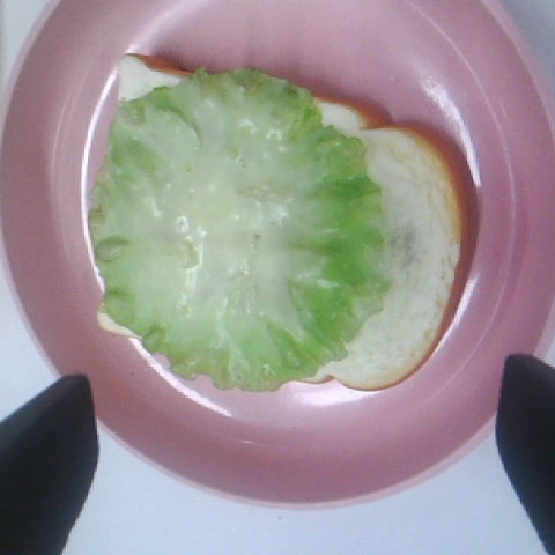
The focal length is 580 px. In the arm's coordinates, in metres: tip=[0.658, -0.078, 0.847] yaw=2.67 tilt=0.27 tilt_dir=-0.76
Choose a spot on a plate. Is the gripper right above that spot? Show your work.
Plate: pixel (445, 64)
Going straight down, the gripper lands at: (340, 288)
Gap right in the image ~ 0.028 m
Gap up in the image ~ 0.071 m
Image right, in the arm's axes = (cos(yaw), sin(yaw)) = (cos(2.67), sin(2.67)) = (-0.891, 0.454)
Image up, in the arm's axes = (-sin(yaw), cos(yaw)) = (-0.454, -0.891)
Move = gap right * image right + gap up * image up = 0.028 * (-0.891, 0.454) + 0.071 * (-0.454, -0.891) = (-0.057, -0.051) m
New position = tip + move = (0.658, -0.078) + (-0.057, -0.051) = (0.601, -0.129) m
Distance to move = sqrt((-0.057)**2 + (-0.051)**2) = 0.076 m
Lined up (within 0.02 m)? 0.076 >= 0.02, so no
